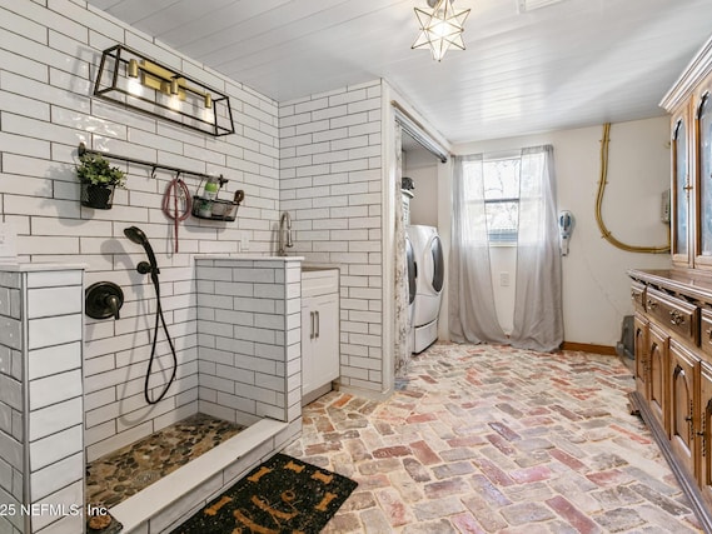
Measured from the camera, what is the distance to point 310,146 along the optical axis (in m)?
2.83

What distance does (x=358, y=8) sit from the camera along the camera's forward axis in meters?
1.78

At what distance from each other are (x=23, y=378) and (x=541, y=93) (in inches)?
139

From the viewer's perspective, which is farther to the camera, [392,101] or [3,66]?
[392,101]

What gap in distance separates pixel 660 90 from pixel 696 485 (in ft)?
9.56

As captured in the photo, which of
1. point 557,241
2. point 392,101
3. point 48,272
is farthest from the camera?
point 557,241

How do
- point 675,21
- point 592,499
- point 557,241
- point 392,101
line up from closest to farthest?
point 592,499 → point 675,21 → point 392,101 → point 557,241

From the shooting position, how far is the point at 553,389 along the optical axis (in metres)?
2.69

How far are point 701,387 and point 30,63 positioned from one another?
3254 mm

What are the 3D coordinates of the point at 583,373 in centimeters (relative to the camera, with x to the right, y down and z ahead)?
(210, 98, 303)

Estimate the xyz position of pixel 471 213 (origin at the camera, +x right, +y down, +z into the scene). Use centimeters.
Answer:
(141, -66, 407)

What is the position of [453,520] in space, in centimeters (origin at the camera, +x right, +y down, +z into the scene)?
(42, 108, 142)

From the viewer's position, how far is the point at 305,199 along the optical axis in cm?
288

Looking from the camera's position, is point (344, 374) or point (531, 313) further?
point (531, 313)

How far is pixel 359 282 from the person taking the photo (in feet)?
8.76

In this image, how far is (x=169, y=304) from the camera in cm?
217

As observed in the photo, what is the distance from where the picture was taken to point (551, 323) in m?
3.71

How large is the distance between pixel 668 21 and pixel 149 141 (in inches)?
120

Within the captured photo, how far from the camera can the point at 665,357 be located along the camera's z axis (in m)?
1.71

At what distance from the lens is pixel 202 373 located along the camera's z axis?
233 cm

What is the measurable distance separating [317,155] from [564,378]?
9.46 feet

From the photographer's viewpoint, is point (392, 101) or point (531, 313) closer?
point (392, 101)

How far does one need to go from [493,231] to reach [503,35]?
7.87 feet
